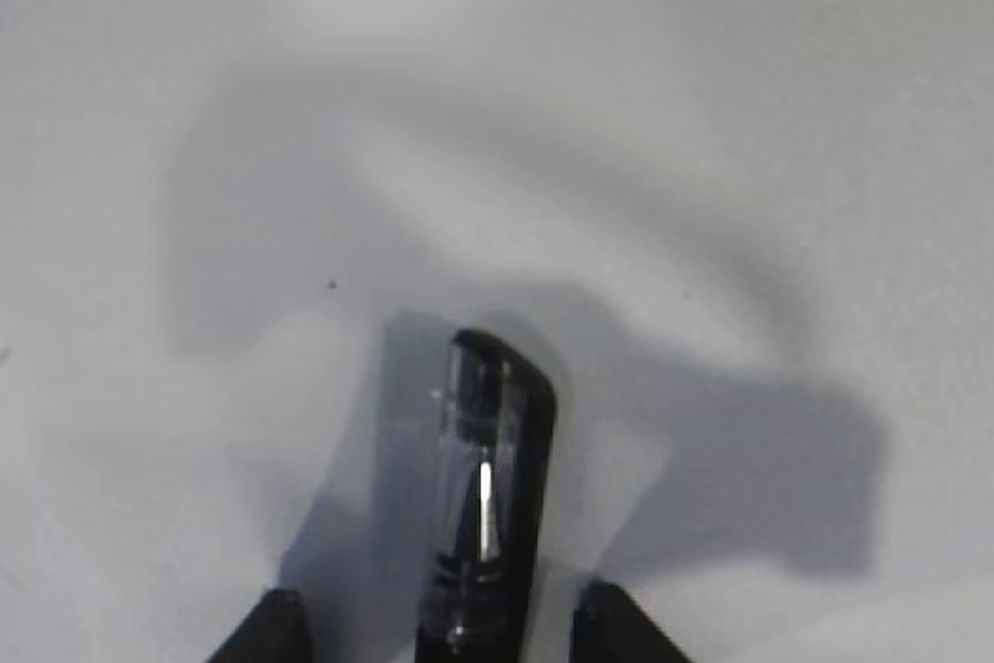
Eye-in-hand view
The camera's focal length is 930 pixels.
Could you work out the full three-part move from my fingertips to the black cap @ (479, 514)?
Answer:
Right 5 mm, then up 18 mm, then back 5 mm
